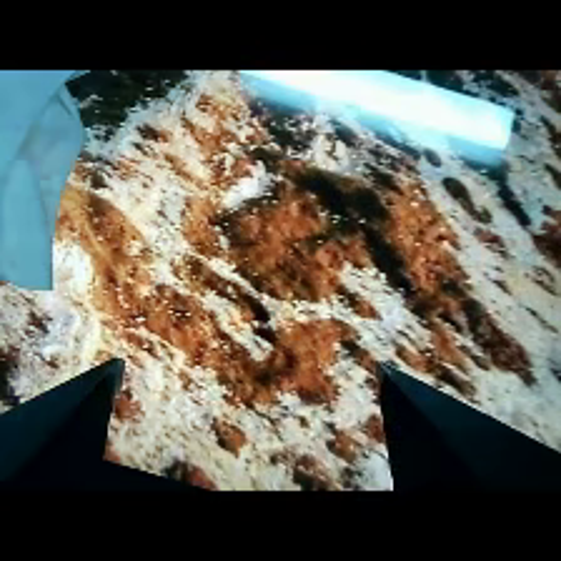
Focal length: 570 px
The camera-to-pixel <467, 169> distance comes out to 0.37 m.
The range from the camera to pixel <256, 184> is 0.36 m.
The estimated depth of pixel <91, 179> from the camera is 0.36 m.
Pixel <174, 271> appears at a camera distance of 0.34 m.
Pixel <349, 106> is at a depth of 0.37 m.
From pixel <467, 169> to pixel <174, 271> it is 0.20 m.
